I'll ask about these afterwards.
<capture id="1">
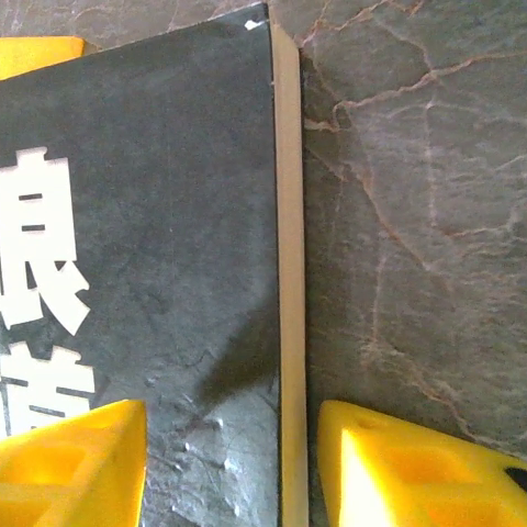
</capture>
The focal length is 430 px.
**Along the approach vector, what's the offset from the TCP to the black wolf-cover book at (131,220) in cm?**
1.8cm

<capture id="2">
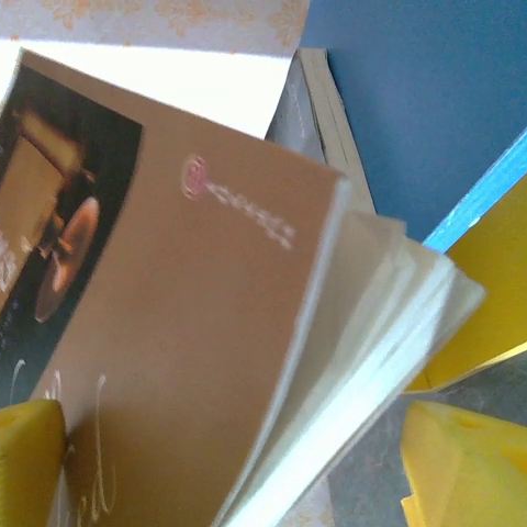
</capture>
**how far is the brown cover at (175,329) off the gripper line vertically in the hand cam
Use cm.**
2.6cm up

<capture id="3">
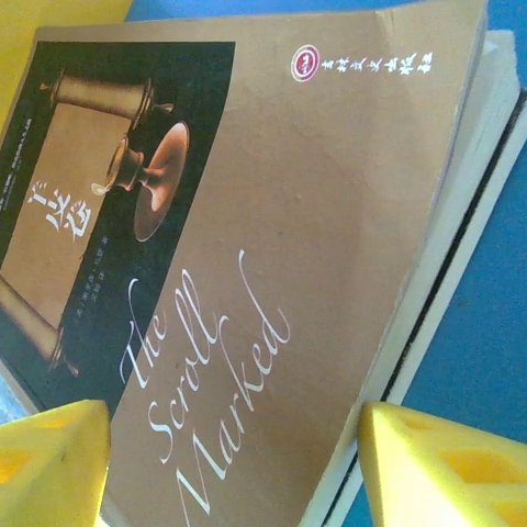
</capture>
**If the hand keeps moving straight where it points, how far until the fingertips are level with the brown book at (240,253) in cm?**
2.9cm

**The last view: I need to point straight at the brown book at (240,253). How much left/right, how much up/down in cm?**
0.1cm right / 2.7cm up

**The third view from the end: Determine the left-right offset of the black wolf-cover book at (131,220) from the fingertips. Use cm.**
2.2cm left

